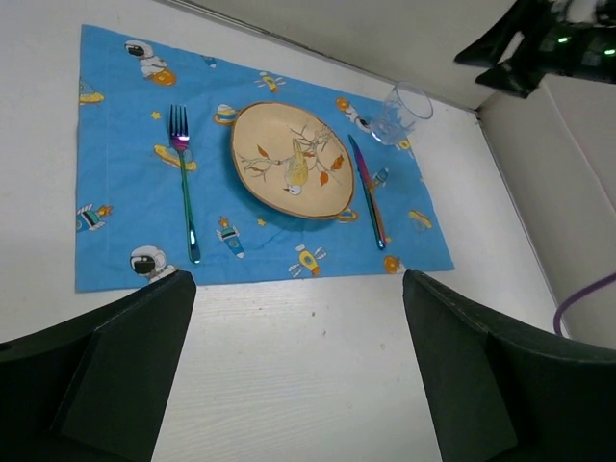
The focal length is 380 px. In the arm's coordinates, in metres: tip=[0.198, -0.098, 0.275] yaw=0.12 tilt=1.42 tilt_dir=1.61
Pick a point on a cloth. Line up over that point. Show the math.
Cloth: pixel (131, 228)
Where the gripper would land: (173, 377)
Offset right in the image ≈ -0.068 m
Offset up in the image ≈ 0.146 m
Image right, in the arm's axes = (cos(yaw), sin(yaw)) = (cos(0.12), sin(0.12)) = (0.993, 0.120)
Image up, in the arm's axes = (-sin(yaw), cos(yaw)) = (-0.120, 0.993)
Move = offset right · image right + offset up · image up = -0.068 · (0.993, 0.120) + 0.146 · (-0.120, 0.993) = (-0.085, 0.137) m
Target = tip + move = (0.198, -0.098) + (-0.085, 0.137) = (0.113, 0.039) m
Distance to move = √((-0.085)² + 0.137²) = 0.161 m
Lined up before the move (within 0.02 m)? 0.161 ≥ 0.02, so no
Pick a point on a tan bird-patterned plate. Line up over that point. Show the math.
Tan bird-patterned plate: pixel (292, 161)
Where the gripper would land: (173, 377)
Offset right in the image ≈ 0.116 m
Offset up in the image ≈ 0.307 m
Image right, in the arm's axes = (cos(yaw), sin(yaw)) = (cos(0.12), sin(0.12)) = (0.993, 0.120)
Image up, in the arm's axes = (-sin(yaw), cos(yaw)) = (-0.120, 0.993)
Move = offset right · image right + offset up · image up = 0.116 · (0.993, 0.120) + 0.307 · (-0.120, 0.993) = (0.078, 0.319) m
Target = tip + move = (0.198, -0.098) + (0.078, 0.319) = (0.276, 0.221) m
Distance to move = √(0.078² + 0.319²) = 0.328 m
Lined up before the move (within 0.02 m)? 0.328 ≥ 0.02, so no
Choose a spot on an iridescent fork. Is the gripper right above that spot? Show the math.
Iridescent fork: pixel (178, 119)
Where the gripper would land: (173, 377)
Offset right in the image ≈ -0.047 m
Offset up in the image ≈ 0.311 m
Image right, in the arm's axes = (cos(yaw), sin(yaw)) = (cos(0.12), sin(0.12)) = (0.993, 0.120)
Image up, in the arm's axes = (-sin(yaw), cos(yaw)) = (-0.120, 0.993)
Move = offset right · image right + offset up · image up = -0.047 · (0.993, 0.120) + 0.311 · (-0.120, 0.993) = (-0.084, 0.303) m
Target = tip + move = (0.198, -0.098) + (-0.084, 0.303) = (0.114, 0.205) m
Distance to move = √((-0.084)² + 0.303²) = 0.314 m
Lined up (within 0.02 m)? 0.314 ≥ 0.02, so no
